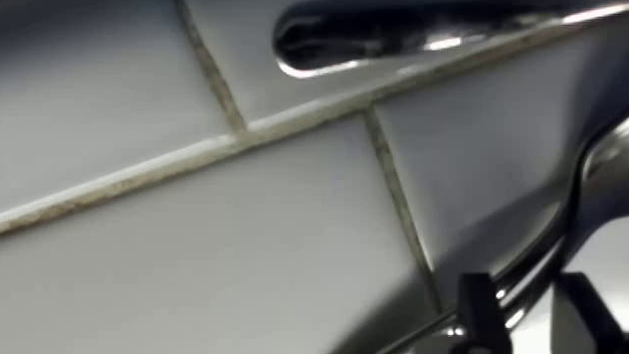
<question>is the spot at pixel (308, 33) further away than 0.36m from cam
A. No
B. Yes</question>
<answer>A.</answer>
